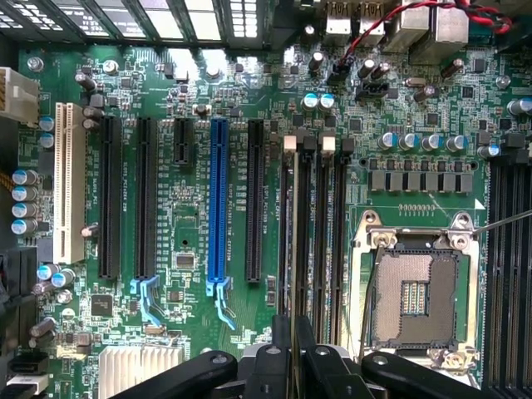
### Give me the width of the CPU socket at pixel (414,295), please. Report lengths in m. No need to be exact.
I'd say 0.05 meters.

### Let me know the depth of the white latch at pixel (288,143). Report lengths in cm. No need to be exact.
Looks like 17 centimeters.

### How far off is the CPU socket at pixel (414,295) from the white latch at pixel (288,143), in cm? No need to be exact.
Just about 12 centimeters.

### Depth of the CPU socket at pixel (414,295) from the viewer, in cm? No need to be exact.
Its depth is about 19 centimeters.

